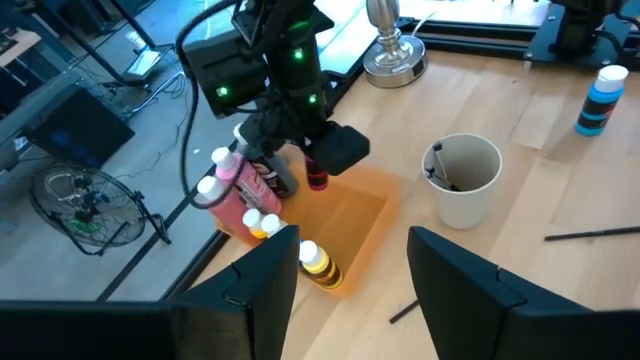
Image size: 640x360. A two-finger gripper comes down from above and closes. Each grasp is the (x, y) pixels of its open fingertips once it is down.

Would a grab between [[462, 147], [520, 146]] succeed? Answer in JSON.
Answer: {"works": false, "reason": "finger_hits_object"}

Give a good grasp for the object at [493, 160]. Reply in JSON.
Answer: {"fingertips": [[421, 193], [503, 196]]}

